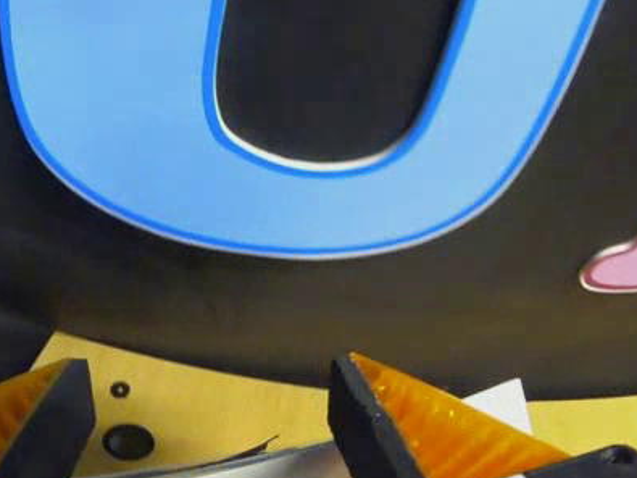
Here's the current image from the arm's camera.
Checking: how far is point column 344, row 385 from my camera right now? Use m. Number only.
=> 0.159
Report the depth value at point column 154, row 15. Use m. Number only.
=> 0.212
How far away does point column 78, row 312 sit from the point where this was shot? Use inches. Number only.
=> 17.6
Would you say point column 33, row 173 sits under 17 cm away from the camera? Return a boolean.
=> False
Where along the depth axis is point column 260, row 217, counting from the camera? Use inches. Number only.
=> 12.1
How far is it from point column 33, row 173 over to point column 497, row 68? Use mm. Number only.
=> 280
